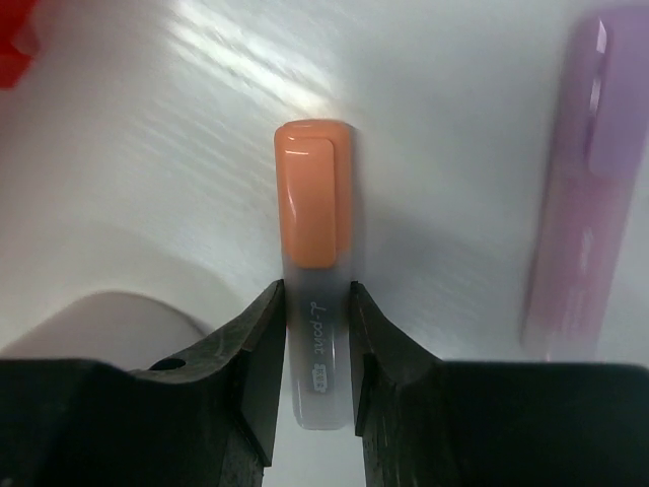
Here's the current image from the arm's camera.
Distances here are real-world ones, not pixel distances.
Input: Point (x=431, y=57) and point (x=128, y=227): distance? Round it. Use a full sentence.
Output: Point (x=128, y=227) lies at a distance from point (x=431, y=57) of about 0.12 m.
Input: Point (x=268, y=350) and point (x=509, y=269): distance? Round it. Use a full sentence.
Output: Point (x=509, y=269) lies at a distance from point (x=268, y=350) of about 0.09 m.
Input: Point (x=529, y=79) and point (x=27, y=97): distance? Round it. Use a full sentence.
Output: Point (x=27, y=97) lies at a distance from point (x=529, y=79) of about 0.17 m.
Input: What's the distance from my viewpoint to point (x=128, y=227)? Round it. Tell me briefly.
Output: The range from the camera to point (x=128, y=227) is 0.15 m.
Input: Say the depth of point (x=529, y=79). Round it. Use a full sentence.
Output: The distance from the camera to point (x=529, y=79) comes out to 0.12 m.
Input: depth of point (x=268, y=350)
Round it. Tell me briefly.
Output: From the lens, point (x=268, y=350) is about 0.10 m away.
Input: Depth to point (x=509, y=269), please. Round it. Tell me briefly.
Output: The depth of point (x=509, y=269) is 0.14 m.
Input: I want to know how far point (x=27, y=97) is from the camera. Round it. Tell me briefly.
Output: Point (x=27, y=97) has a depth from the camera of 0.14 m.
